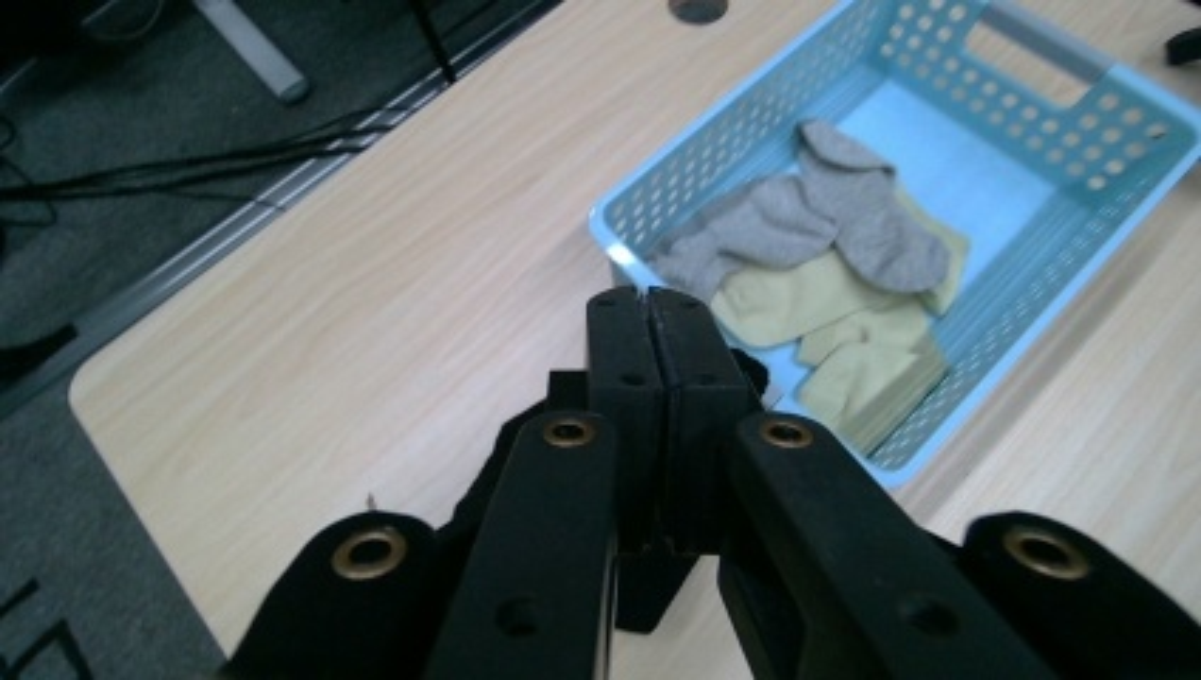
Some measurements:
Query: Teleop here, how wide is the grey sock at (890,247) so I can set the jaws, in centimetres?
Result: Looks like 4.7 centimetres.
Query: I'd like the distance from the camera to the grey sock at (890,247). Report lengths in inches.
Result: 15.2 inches, roughly.
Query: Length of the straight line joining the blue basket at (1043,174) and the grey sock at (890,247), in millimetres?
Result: Somewhere around 140 millimetres.
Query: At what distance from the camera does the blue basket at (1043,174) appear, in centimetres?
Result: Close to 42.2 centimetres.
